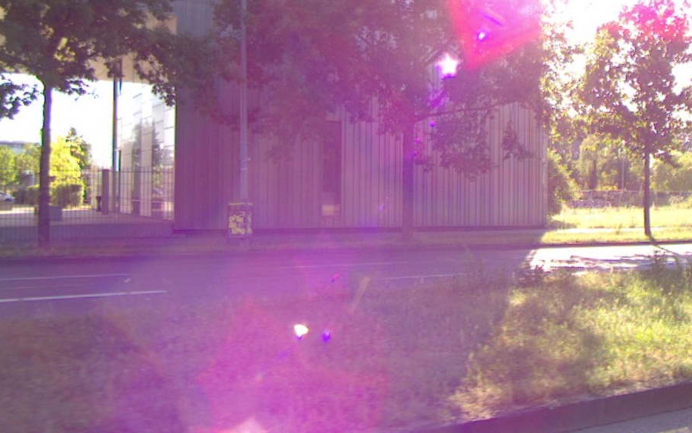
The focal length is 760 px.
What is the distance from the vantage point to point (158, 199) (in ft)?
89.1

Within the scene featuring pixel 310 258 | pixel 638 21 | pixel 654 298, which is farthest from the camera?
pixel 638 21

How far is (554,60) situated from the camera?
70.5 feet

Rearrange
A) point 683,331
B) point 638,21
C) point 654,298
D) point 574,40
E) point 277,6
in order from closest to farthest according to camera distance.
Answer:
point 683,331, point 654,298, point 277,6, point 574,40, point 638,21

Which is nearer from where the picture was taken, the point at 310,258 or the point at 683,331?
the point at 683,331

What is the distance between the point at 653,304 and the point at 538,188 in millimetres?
26482

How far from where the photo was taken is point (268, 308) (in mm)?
7306

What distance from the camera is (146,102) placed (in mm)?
28966

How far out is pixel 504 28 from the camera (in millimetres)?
19561

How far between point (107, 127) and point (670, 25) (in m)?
24.9

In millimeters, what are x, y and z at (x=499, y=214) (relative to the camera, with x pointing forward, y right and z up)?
(32082, 6594, 116)

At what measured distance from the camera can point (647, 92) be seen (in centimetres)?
2571

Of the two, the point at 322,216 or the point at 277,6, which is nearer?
the point at 277,6

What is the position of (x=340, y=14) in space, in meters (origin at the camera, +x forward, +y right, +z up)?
(18.90, -0.12, 4.89)

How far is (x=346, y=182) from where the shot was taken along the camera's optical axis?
94.6 feet

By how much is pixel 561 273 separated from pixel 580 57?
1818 cm

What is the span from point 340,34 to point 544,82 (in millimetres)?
6564

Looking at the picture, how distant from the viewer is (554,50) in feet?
69.4

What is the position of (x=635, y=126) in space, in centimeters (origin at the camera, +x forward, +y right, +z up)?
(2547, 1004, 299)

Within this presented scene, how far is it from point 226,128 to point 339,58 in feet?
26.7

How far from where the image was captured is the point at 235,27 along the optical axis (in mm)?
21612

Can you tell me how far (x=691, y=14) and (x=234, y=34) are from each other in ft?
51.1

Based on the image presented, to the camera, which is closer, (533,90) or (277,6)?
(277,6)
